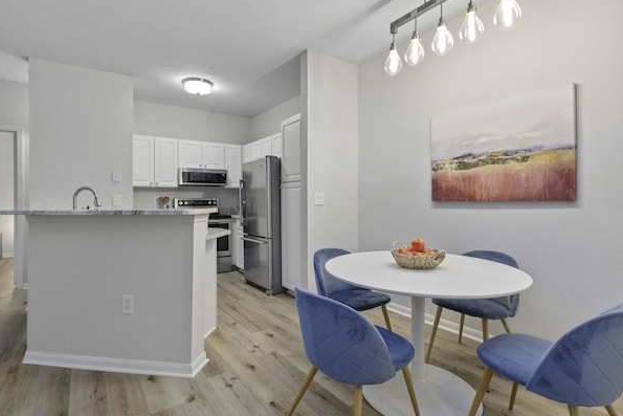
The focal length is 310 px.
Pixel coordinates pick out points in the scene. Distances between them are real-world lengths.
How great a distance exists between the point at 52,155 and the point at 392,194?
11.8 ft

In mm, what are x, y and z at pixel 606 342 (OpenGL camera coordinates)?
(992, -450, -1062)

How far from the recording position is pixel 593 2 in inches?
74.5

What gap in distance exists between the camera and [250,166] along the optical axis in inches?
163

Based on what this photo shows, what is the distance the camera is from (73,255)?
2.05 m

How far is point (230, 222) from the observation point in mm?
5026

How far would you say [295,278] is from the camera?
11.6 feet

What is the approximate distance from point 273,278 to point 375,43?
277 centimetres

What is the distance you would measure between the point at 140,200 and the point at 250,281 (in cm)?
221

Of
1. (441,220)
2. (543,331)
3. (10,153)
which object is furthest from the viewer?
(10,153)

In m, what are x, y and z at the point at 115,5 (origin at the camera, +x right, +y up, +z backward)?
(-1.52, 1.56, -2.35)

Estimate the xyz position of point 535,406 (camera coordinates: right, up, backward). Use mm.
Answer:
(1216, -1075, -1717)

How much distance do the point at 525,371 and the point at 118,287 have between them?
2.26 m

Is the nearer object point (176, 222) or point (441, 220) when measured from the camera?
point (176, 222)

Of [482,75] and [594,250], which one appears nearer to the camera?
[594,250]

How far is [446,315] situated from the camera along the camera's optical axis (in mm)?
2746

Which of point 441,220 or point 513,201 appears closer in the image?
point 513,201

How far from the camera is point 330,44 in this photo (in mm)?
3003

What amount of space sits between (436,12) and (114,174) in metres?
3.68

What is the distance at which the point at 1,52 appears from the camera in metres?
3.04

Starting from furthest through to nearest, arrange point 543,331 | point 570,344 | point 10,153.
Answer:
point 10,153, point 543,331, point 570,344

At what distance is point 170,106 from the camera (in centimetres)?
492

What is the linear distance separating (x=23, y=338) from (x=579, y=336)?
3572mm
